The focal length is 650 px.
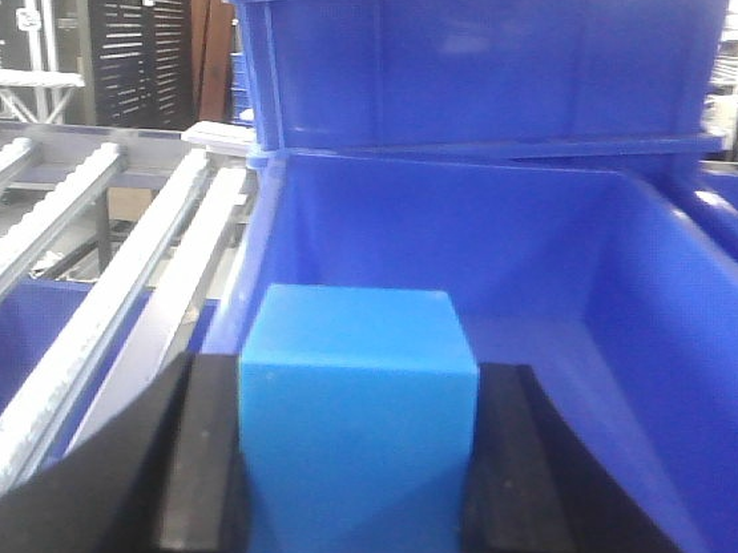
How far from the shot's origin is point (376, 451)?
100 mm

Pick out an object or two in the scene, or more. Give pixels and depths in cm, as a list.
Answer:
- blue bin (616, 279): 62.0 cm
- blue block (359, 427): 9.8 cm

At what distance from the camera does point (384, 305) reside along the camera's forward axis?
11.7 centimetres

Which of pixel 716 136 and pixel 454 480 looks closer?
pixel 454 480

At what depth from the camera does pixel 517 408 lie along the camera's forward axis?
101 mm

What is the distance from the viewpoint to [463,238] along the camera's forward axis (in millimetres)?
664

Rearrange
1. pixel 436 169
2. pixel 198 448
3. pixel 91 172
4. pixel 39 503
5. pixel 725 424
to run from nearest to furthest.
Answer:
1. pixel 39 503
2. pixel 198 448
3. pixel 725 424
4. pixel 436 169
5. pixel 91 172

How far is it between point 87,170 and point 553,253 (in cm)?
70.5

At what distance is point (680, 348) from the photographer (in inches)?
20.20

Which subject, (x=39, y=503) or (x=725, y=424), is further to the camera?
(x=725, y=424)

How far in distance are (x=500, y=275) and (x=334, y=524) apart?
595mm

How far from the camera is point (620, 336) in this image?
0.609 metres

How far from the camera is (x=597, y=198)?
0.645 m

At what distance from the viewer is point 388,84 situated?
2.035 ft

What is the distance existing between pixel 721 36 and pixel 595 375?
33.2 cm

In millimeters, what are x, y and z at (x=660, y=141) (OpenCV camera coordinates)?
(278, -130, 649)

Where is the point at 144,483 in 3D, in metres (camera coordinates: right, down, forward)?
(-0.028, 0.025, 0.080)
